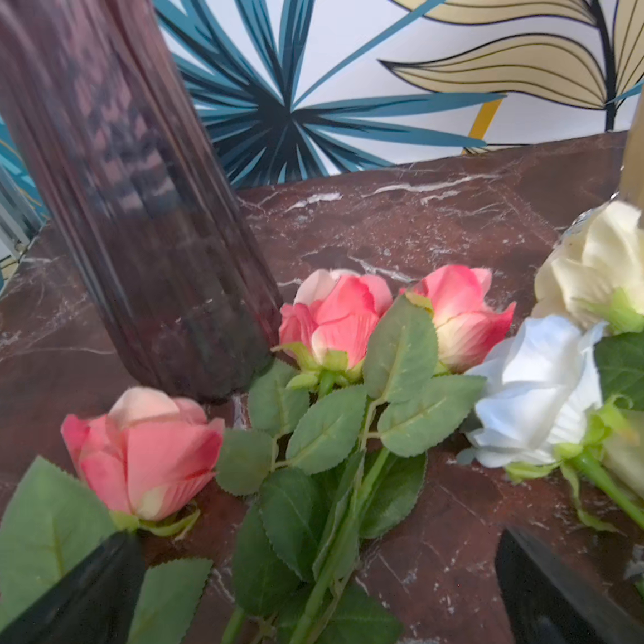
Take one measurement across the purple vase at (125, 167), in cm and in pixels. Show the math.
Real size ≈ 6.8 cm
Endpoints: (49, 212), (201, 124)
Size in pixels = √((201 − 49)² + (212 − 124)²) = 176 px
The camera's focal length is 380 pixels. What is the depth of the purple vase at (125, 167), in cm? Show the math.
Depth = focal length × real size ÷ size in pixels = 380 × 6.8 ÷ 176 = 14.7 cm
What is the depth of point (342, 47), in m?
0.344
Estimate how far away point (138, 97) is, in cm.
13.0
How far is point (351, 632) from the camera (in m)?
0.151
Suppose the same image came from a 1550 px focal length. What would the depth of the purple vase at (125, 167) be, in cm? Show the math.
Depth = focal length × real size ÷ size in pixels = 1550 × 6.8 ÷ 176 = 59.9 cm
